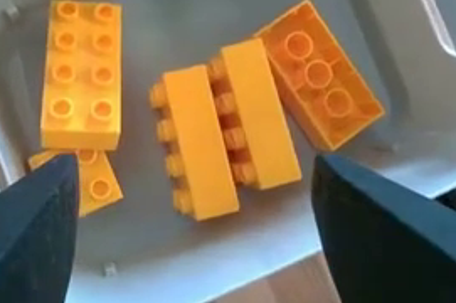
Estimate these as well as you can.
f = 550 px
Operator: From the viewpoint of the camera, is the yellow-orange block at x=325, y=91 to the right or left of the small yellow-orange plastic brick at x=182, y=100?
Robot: right
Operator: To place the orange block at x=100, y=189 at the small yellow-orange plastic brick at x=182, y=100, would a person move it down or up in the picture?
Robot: up
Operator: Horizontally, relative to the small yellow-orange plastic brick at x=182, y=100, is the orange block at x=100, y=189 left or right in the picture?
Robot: left
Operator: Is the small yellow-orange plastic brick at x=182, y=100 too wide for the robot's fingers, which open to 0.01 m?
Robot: yes
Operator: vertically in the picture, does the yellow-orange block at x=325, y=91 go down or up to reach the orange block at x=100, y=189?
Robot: down
